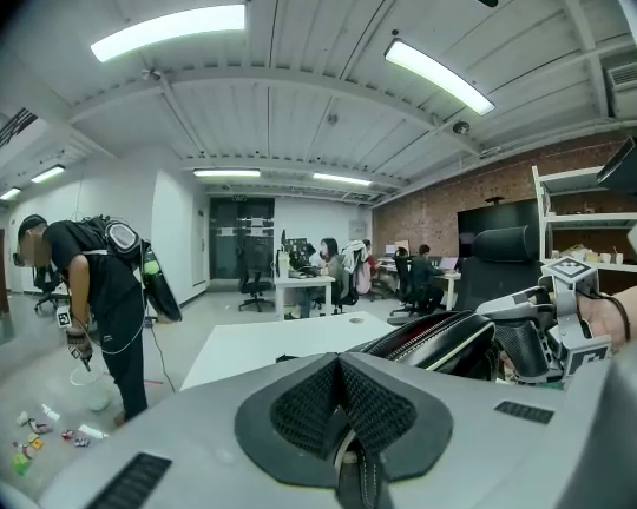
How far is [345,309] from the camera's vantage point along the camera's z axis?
3050 millimetres

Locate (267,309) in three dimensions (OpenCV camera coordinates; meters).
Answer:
(-0.921, 0.965, 3.038)

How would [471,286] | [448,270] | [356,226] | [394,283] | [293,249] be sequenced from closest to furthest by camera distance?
[471,286] < [293,249] < [448,270] < [394,283] < [356,226]

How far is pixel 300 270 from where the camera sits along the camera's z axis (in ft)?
6.023

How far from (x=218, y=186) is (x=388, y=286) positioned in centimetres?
479.7

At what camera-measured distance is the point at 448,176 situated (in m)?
2.662

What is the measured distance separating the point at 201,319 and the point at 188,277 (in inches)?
52.38

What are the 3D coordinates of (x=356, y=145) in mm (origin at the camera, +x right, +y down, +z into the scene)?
(620, -1869, 2753)

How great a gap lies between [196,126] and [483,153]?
431.3 centimetres

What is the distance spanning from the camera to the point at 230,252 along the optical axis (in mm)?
4399

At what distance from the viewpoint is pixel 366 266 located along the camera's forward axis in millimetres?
2294

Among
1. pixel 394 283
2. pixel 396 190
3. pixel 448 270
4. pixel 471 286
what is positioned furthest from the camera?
pixel 396 190

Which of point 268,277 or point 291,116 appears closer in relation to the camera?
point 291,116

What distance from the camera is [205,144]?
254.8cm

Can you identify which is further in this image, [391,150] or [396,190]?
[396,190]

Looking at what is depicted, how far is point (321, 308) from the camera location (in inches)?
117.61

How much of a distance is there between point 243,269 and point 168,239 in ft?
4.660

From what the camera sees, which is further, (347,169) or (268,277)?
(268,277)

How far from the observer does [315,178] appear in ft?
13.555

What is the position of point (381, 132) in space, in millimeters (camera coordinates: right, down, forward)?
(912, -1863, 2321)

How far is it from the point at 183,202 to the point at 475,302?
172.51 inches

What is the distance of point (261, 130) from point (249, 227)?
2578 mm

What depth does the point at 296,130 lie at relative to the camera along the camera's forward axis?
94.95 inches
